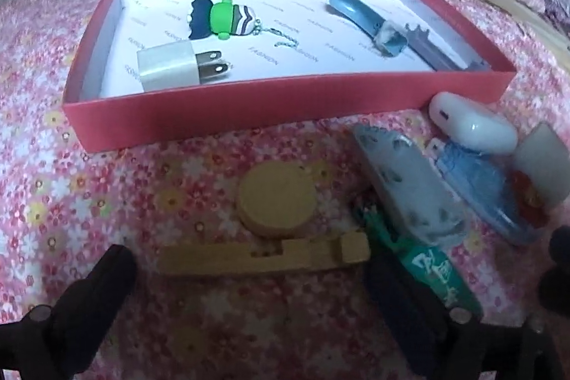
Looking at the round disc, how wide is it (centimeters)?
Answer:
~3.1 cm
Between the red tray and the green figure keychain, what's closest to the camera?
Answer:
The red tray
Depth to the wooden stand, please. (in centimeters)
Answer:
~10.4 cm
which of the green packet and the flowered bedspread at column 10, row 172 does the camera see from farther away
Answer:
The flowered bedspread
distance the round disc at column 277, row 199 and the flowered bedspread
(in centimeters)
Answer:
~14.4 cm
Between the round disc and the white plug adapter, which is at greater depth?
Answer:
The white plug adapter
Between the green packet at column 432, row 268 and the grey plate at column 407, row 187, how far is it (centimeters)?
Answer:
~3.4 cm
